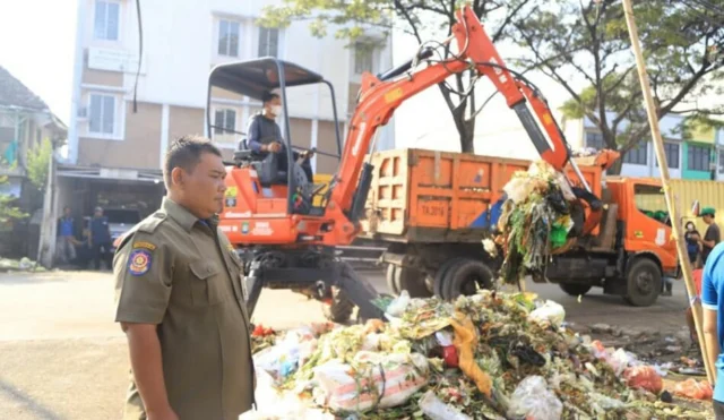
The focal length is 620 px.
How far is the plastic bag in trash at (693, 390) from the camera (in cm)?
551.2
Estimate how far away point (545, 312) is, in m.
5.766
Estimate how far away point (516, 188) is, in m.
6.199
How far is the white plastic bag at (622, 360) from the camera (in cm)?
561.7
